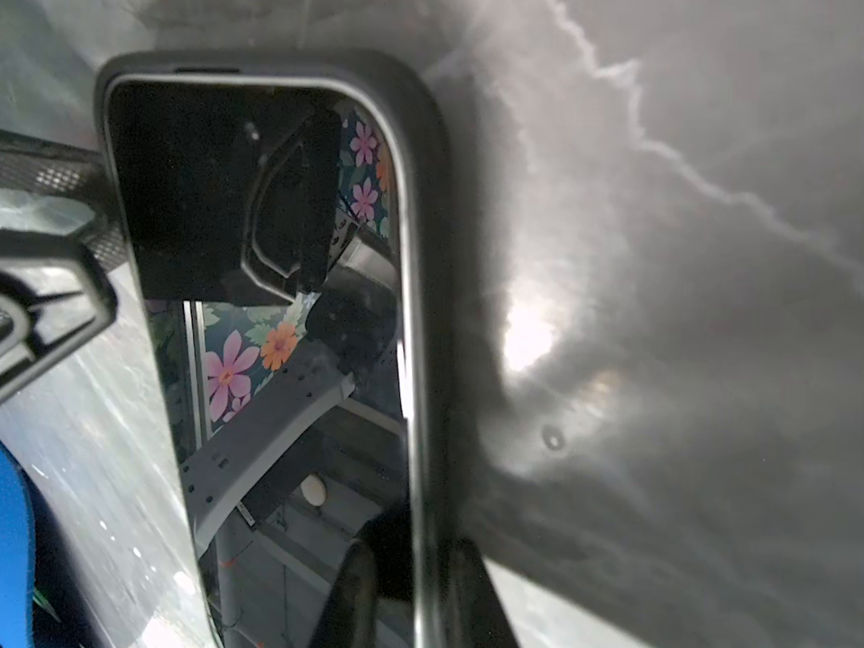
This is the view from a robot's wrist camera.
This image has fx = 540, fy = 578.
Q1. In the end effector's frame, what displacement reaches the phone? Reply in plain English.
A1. 21 mm left, 61 mm up and 27 mm forward to get there.

